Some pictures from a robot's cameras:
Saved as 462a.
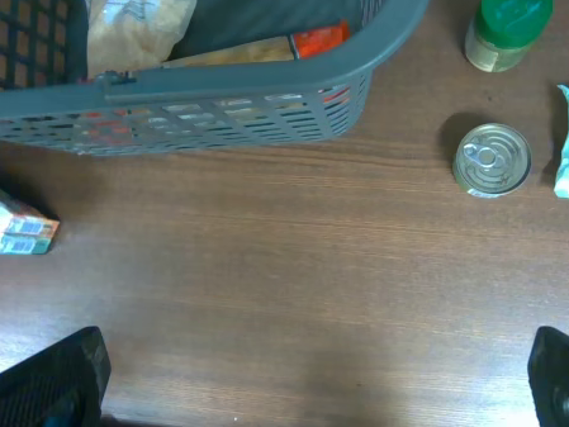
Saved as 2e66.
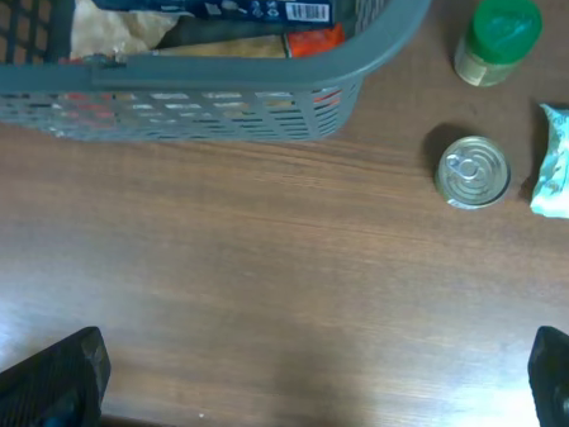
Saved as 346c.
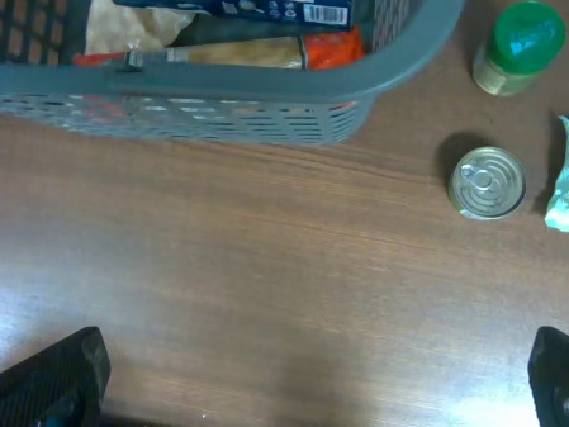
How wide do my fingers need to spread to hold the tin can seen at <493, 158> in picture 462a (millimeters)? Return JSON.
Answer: {"estimate_mm": 78}
